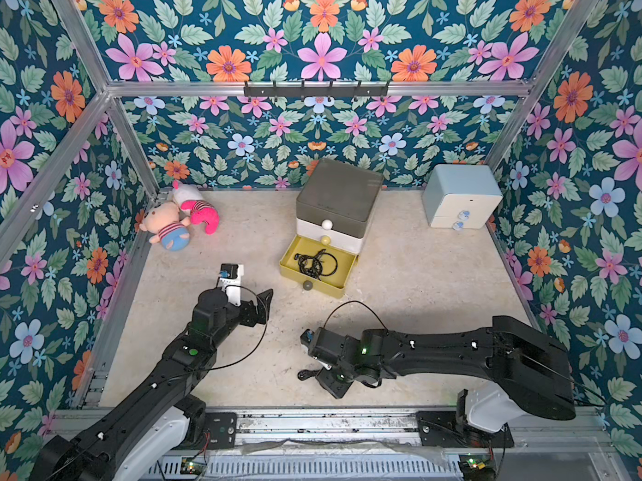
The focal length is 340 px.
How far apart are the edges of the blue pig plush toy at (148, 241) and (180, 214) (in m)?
0.125
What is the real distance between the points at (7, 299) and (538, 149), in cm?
133.5
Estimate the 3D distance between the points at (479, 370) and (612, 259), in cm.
53.7
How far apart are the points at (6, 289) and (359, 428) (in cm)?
79.1
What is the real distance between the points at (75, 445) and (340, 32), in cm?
94.9
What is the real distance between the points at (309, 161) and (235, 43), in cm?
44.4
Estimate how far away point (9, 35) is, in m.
0.662
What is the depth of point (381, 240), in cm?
109.3
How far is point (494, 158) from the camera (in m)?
1.129
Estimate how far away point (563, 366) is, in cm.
46.2
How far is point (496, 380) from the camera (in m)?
0.431
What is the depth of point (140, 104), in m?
1.000
